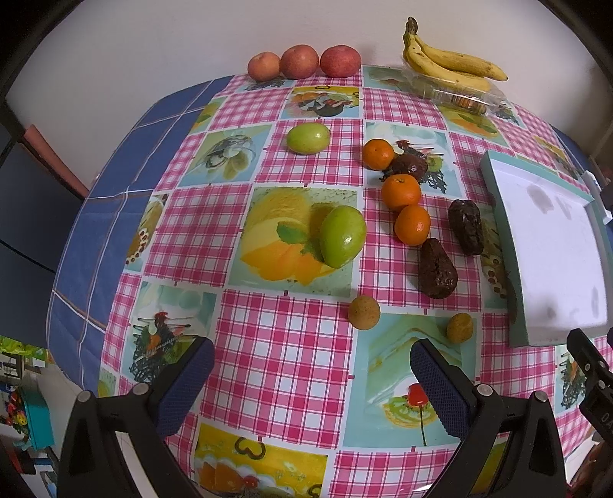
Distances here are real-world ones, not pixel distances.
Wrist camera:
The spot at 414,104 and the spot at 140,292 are 46.4 centimeters apart.
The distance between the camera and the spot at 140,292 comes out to 22.2 centimeters.
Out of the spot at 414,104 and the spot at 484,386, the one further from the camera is the spot at 414,104.
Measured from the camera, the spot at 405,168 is 20.6 centimeters away.
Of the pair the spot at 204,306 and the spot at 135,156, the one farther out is the spot at 135,156.
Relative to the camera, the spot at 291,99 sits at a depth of 30.5 centimeters.
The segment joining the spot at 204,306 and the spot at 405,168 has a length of 23.8 centimeters.
